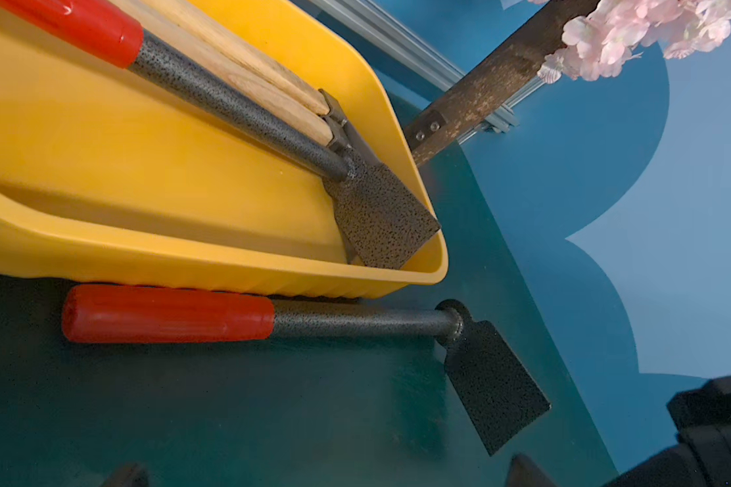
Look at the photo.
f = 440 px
### Does the end effector need a leftward or rightward shift to align with the red-handled spade located at (107, 314)? Tell me briefly.
Looks like left.

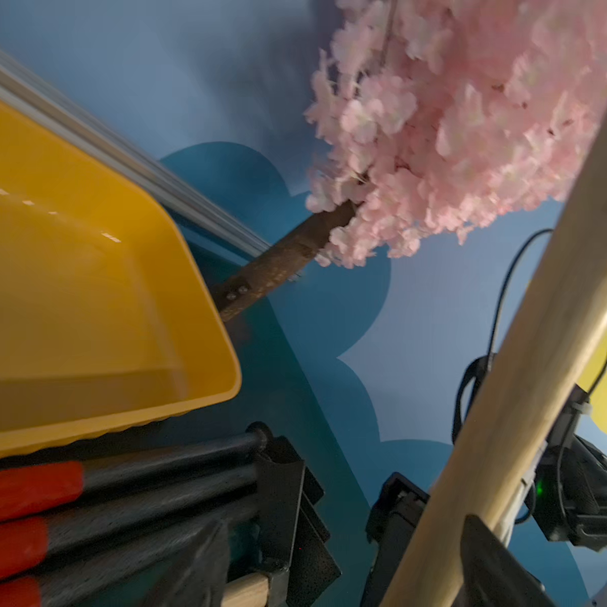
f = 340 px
### Does the end effector need a leftward or rightward shift to align with the handle located at (574, 274)? Tell me briefly.
Looks like right.

